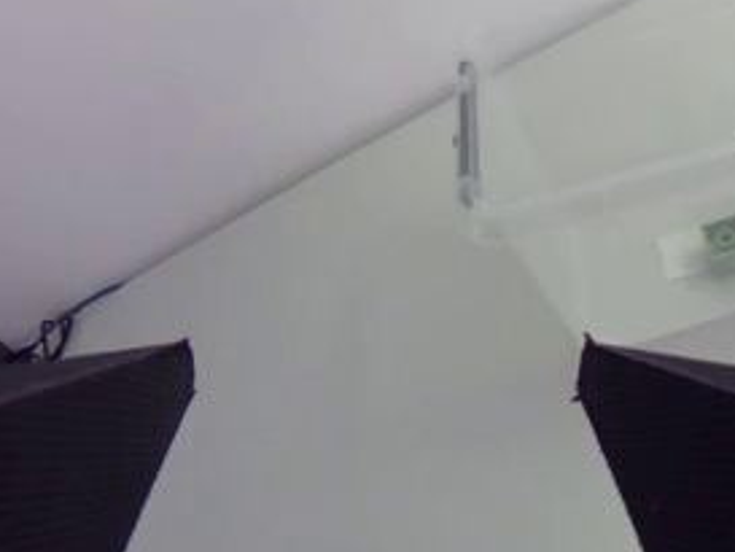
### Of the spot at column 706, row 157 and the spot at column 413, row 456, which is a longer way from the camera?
the spot at column 413, row 456

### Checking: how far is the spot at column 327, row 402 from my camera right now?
19.1 inches

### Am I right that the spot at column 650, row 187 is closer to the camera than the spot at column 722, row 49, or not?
yes

